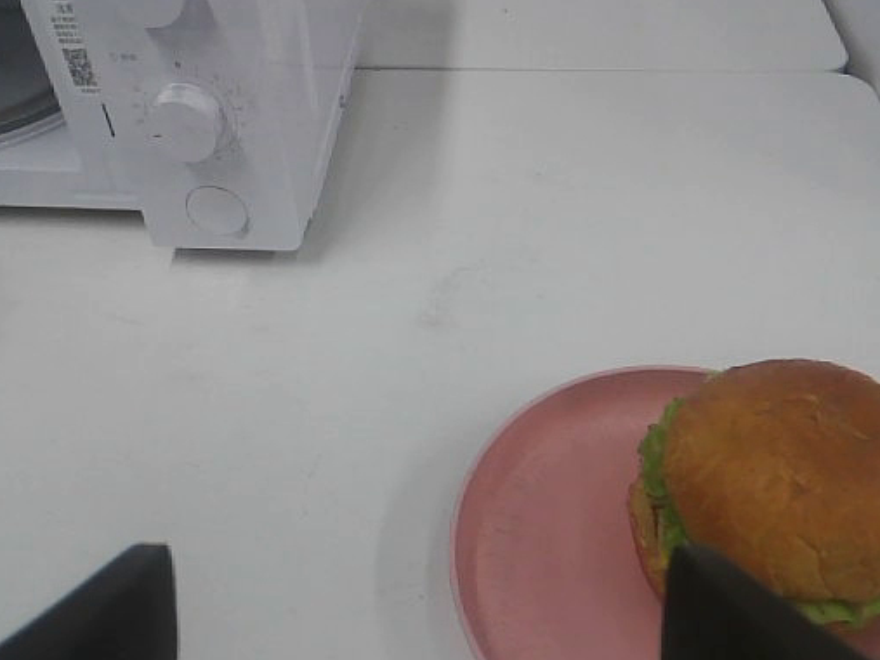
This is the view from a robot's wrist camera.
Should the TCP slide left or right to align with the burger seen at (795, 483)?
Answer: right
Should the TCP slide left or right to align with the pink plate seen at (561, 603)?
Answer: right
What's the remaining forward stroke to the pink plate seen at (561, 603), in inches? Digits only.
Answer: 8.4
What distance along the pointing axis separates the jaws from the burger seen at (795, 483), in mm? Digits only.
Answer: 168
